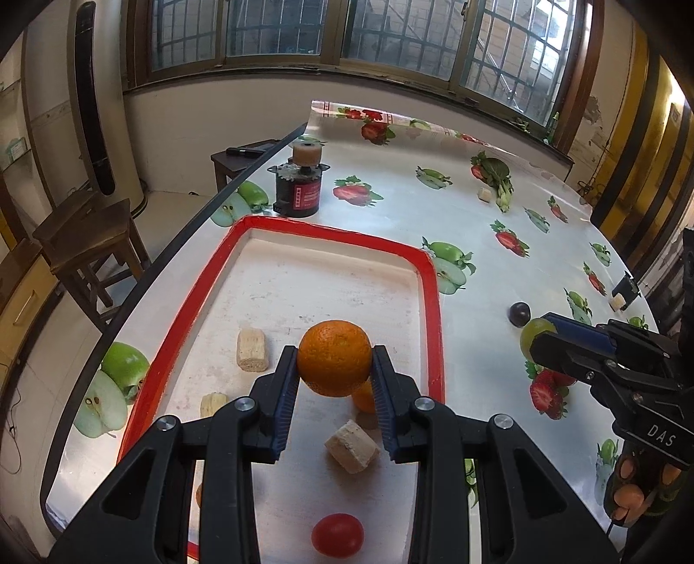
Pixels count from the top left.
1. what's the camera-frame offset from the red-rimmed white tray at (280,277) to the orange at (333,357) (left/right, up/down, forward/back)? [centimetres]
5.1 cm to the right, 3.7 cm down and 15.2 cm back
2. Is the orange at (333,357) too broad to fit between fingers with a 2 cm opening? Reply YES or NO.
YES
